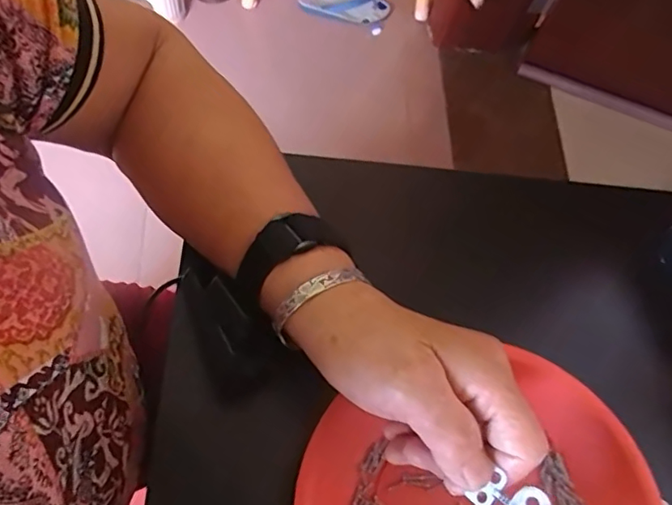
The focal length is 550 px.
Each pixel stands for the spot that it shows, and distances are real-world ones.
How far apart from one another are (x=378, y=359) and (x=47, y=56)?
8.56 inches

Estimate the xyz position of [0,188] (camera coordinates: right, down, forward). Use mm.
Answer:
(-161, -30, 254)

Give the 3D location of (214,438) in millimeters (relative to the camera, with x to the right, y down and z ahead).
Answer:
(-76, 116, 327)

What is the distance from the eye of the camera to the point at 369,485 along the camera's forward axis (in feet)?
1.002

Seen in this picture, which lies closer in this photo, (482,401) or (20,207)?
(482,401)

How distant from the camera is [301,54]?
1.565 metres

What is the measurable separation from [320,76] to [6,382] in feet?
4.748

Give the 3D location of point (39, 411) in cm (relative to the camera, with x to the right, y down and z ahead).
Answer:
(-13.8, 7.4, 23.9)

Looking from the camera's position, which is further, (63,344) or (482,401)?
(63,344)

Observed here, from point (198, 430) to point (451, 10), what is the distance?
4.860 feet

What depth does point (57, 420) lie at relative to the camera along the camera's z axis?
249 millimetres

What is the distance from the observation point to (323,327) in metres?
0.252

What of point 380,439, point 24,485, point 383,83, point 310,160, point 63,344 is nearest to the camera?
point 24,485

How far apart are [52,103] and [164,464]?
214mm

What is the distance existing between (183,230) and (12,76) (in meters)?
0.119

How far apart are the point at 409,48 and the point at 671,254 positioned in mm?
1291

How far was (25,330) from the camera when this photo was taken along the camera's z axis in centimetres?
24.1

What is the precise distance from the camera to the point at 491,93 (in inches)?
59.40

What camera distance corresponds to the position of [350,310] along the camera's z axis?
0.252 metres

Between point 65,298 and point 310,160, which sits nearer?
point 65,298

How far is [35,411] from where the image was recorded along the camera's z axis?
236 mm

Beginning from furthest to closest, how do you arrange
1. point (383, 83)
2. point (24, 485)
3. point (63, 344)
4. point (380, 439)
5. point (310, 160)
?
point (383, 83)
point (310, 160)
point (380, 439)
point (63, 344)
point (24, 485)

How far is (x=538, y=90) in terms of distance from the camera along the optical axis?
1.483m
